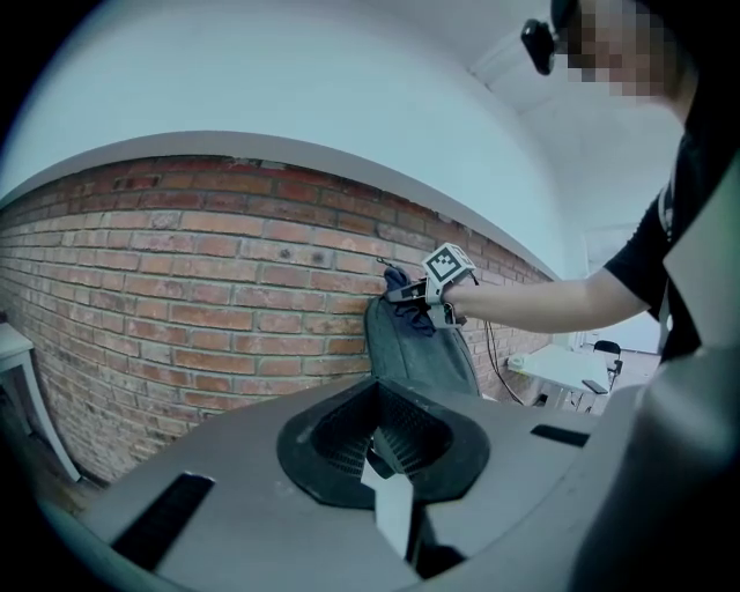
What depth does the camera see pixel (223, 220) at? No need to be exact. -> about 34 centimetres
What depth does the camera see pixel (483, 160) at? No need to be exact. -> about 50 centimetres
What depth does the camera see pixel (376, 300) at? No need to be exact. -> about 44 centimetres
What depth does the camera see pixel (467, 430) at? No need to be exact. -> about 5 centimetres
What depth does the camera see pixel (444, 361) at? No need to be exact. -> about 35 centimetres
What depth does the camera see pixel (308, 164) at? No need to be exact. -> about 36 centimetres
